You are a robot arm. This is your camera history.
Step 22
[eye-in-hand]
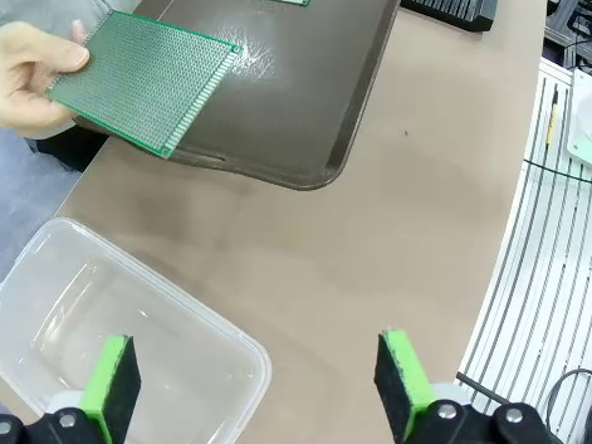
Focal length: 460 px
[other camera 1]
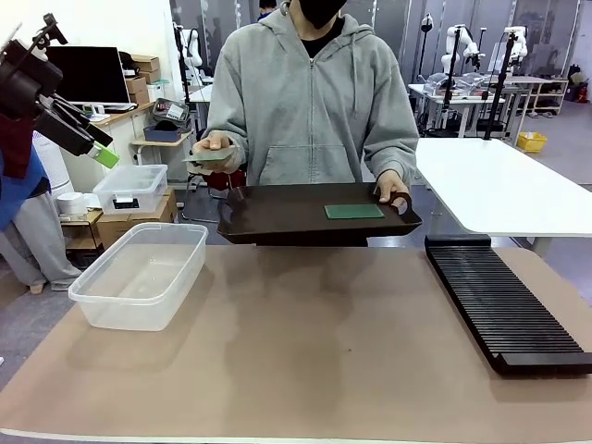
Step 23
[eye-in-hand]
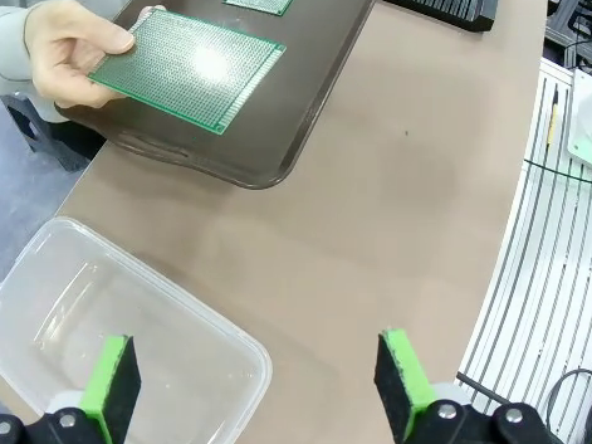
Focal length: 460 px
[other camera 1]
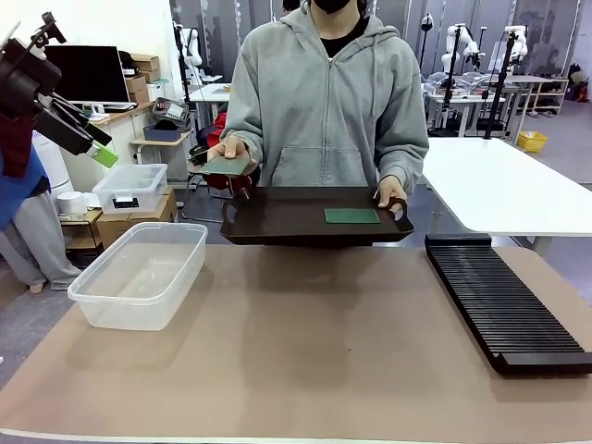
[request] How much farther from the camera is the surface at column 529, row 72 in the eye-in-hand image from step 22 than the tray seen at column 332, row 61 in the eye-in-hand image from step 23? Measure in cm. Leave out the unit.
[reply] 24.8
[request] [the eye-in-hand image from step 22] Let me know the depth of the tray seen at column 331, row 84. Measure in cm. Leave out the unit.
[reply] 44.4
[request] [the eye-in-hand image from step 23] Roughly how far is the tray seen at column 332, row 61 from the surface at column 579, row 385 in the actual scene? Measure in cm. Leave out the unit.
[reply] 65.9
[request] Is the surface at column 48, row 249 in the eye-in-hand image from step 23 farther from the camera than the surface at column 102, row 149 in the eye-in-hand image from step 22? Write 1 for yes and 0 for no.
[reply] 0
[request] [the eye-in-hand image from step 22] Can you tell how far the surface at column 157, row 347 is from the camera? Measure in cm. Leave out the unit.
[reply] 53.6
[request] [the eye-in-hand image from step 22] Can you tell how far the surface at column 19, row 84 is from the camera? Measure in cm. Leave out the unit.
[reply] 30.8
